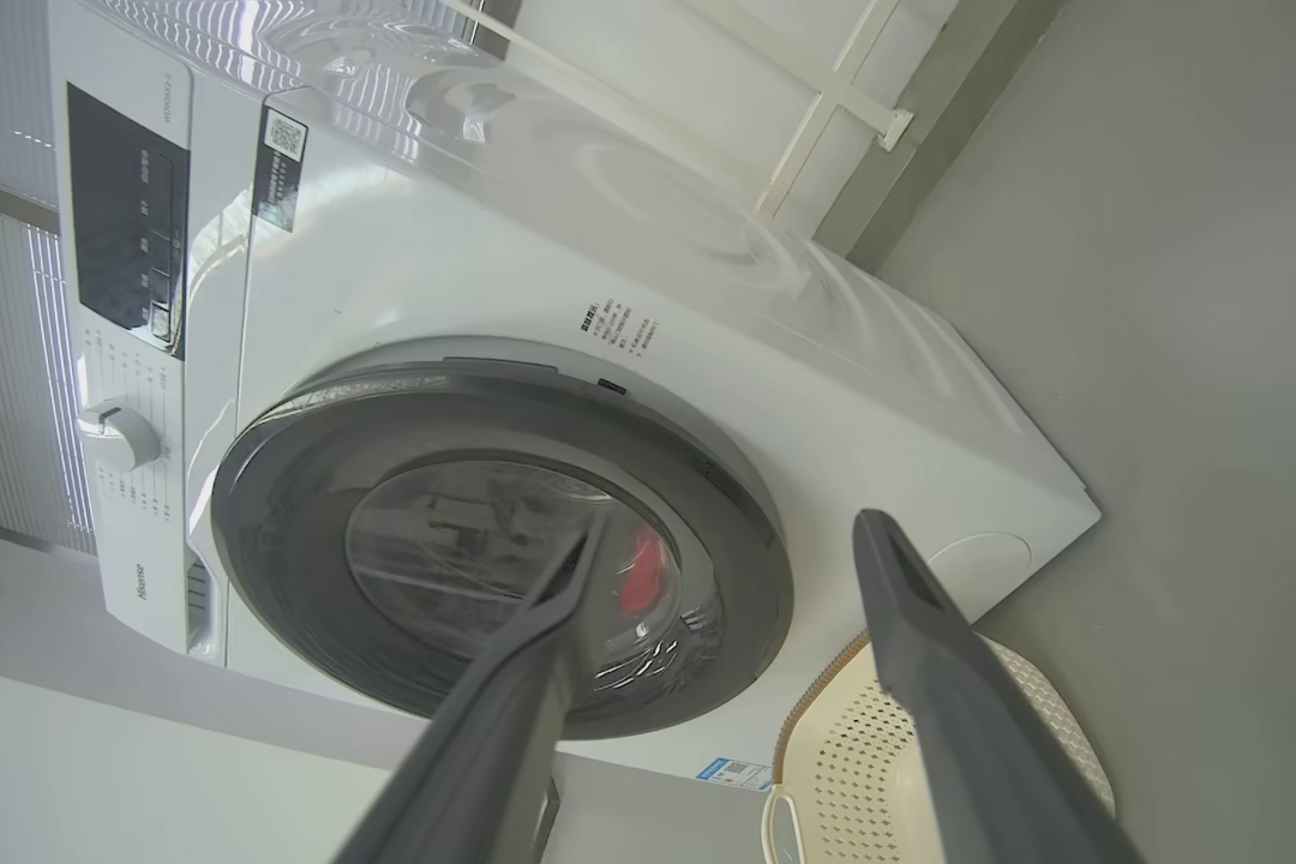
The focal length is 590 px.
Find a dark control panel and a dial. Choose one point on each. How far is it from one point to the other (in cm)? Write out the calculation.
Dark control panel: at (126, 217), depth ≈ 35.0 cm
Dial: at (118, 436), depth ≈ 42.3 cm
Difference in the image plane ≈ 15.3 cm
Depth difference = 42.3 - 35.0 = 7.3 cm
Distance = √(difference in the image plane² + depth difference²) = √(15.3² + 7.3²) = 17.0 cm
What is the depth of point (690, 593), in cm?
55.2
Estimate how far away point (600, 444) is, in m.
0.400
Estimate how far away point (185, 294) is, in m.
0.377
